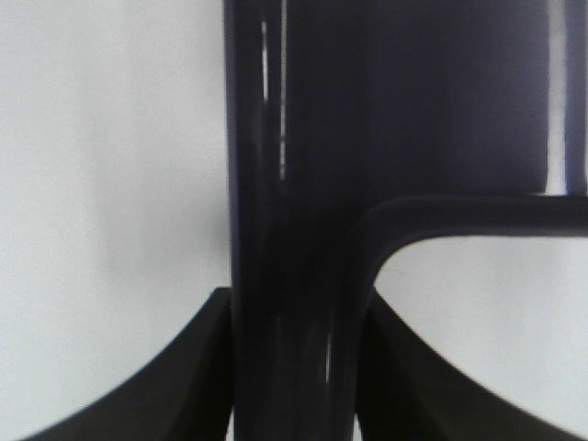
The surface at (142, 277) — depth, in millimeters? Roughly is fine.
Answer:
175 mm
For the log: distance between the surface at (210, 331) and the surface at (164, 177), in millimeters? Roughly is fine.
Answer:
88 mm
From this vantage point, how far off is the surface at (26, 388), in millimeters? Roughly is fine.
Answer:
182 mm
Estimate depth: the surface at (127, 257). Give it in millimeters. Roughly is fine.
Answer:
173 mm
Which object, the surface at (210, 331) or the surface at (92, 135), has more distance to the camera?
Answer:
the surface at (92, 135)
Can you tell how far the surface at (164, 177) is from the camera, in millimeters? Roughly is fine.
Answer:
167 mm
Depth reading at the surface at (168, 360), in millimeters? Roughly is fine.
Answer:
82 mm
